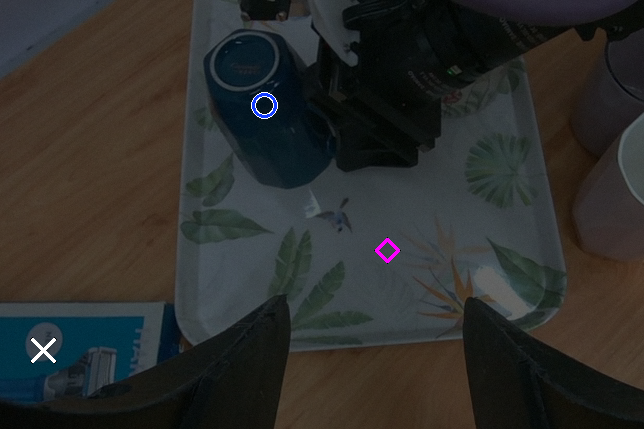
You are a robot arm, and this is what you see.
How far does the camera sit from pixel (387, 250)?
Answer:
14.7 inches.
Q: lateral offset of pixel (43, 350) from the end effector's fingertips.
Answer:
Left: 9.9 inches.
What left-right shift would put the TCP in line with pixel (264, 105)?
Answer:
Left: 2.9 inches.
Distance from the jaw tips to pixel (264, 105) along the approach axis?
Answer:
7.0 inches.
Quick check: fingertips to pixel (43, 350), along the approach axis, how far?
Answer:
2.9 inches.
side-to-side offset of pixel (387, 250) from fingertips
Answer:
Right: 0.3 inches.
